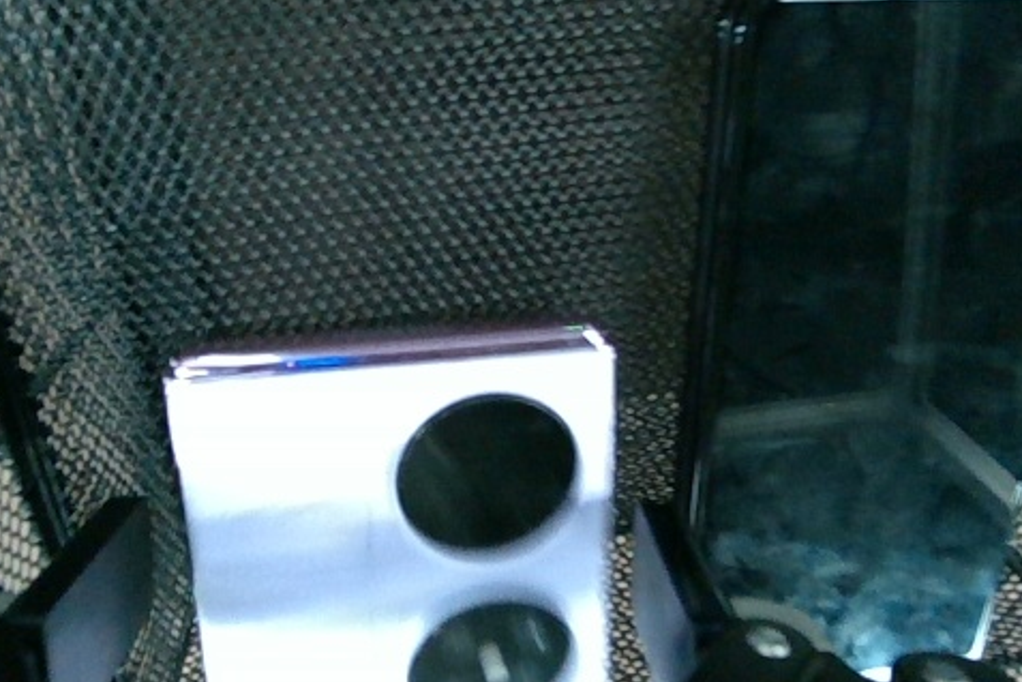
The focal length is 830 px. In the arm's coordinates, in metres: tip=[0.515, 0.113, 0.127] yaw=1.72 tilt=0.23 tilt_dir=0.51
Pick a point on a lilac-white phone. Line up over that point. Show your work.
Lilac-white phone: at (391, 528)
Spot straight below the gripper: (400, 524)
Offset right in the picture ≈ -0.002 m
Offset up in the picture ≈ 0.004 m
Picture right, in the arm's axes = (cos(yaw), sin(yaw)) = (cos(1.72), sin(1.72)) = (-0.149, 0.989)
Picture up, in the arm's axes = (-sin(yaw), cos(yaw)) = (-0.989, -0.149)
Move = offset right * picture right + offset up * picture up = -0.002 * (-0.149, 0.989) + 0.004 * (-0.989, -0.149) = (-0.004, -0.003) m
Target = tip + move = (0.515, 0.113) + (-0.004, -0.003) = (0.511, 0.110) m
Length of the move = sqrt((-0.004)^2 + (-0.003)^2) = 0.005 m
Lined up already (within 0.02 m)? 0.005 < 0.02, so yes
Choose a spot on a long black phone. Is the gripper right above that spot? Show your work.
Long black phone: at (900, 327)
Spot straight below the gripper: (400, 524)
Offset right in the picture ≈ 0.092 m
Offset up in the picture ≈ 0.042 m
Picture right, in the arm's axes = (cos(yaw), sin(yaw)) = (cos(1.72), sin(1.72)) = (-0.149, 0.989)
Picture up, in the arm's axes = (-sin(yaw), cos(yaw)) = (-0.989, -0.149)
Move = offset right * picture right + offset up * picture up = 0.092 * (-0.149, 0.989) + 0.042 * (-0.989, -0.149) = (-0.055, 0.085) m
Target = tip + move = (0.515, 0.113) + (-0.055, 0.085) = (0.460, 0.198) m
Length of the move = sqrt((-0.055)^2 + 0.085^2) = 0.101 m
Lined up (within 0.02 m)? 0.101 >= 0.02, so no
